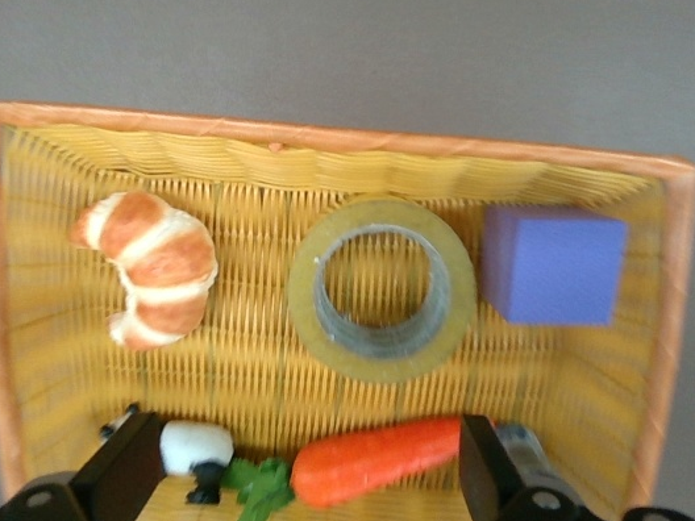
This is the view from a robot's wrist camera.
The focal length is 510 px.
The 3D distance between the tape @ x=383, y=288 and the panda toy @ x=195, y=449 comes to 166 mm.
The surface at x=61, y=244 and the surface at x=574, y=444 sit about 368 mm from each other.
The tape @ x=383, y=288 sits 355 mm from the camera.
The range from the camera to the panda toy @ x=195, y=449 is 340 mm.
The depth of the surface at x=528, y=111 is 335 mm.
